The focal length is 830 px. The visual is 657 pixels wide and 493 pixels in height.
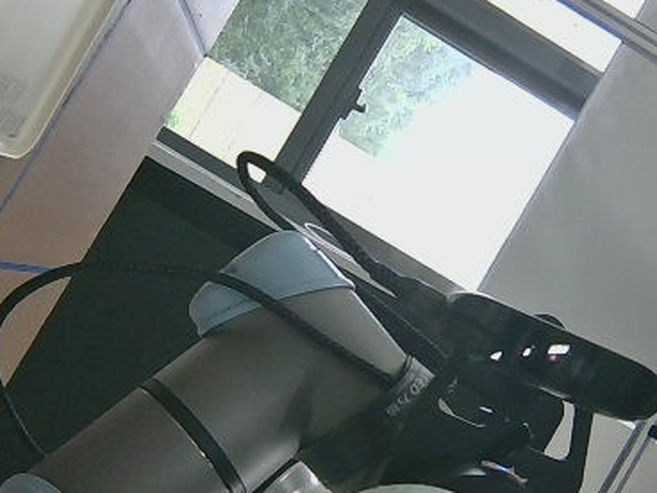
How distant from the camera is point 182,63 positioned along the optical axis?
1.252m

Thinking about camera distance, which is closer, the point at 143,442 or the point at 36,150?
the point at 143,442

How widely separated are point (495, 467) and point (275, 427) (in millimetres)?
135

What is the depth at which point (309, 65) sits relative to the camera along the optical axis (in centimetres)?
283.1

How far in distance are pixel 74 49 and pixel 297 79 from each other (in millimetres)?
2011

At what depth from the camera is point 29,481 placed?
15.98 inches

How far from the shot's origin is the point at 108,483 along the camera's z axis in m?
0.400

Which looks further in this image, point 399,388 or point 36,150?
point 36,150

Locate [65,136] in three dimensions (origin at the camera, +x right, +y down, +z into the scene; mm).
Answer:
(-302, -126, 977)

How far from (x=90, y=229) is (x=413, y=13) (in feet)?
5.992

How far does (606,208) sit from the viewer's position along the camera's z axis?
249.3 cm

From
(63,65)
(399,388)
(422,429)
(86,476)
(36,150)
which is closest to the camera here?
(422,429)

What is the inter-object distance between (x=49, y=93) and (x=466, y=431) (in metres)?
0.660

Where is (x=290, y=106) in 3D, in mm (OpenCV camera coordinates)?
(-127, -469, 2825)

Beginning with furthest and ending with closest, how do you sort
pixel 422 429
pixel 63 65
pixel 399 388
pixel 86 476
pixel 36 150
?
pixel 36 150, pixel 63 65, pixel 399 388, pixel 86 476, pixel 422 429

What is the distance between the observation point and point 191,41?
123.8 centimetres

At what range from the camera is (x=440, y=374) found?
349mm

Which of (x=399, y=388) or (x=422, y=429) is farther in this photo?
(x=399, y=388)

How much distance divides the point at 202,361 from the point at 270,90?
2464mm

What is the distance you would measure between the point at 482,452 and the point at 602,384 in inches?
2.25

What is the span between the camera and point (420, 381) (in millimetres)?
437

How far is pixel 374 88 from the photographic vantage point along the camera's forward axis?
9.200ft

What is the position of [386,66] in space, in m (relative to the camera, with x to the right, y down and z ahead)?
(0.195, -0.597, 2.805)
